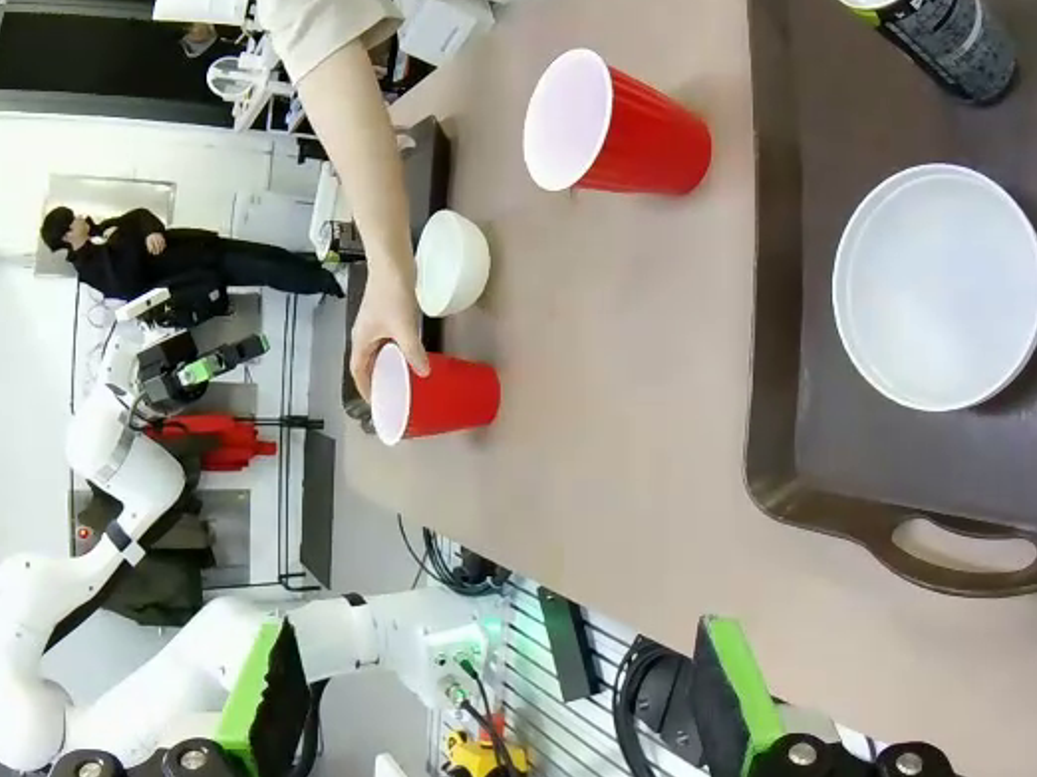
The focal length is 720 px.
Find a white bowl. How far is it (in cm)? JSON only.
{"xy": [451, 255], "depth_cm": 71.3}
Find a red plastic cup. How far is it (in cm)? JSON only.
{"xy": [602, 132], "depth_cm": 40.7}
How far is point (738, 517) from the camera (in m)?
0.454
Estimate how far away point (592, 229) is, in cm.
59.0
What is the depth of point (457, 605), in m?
1.024
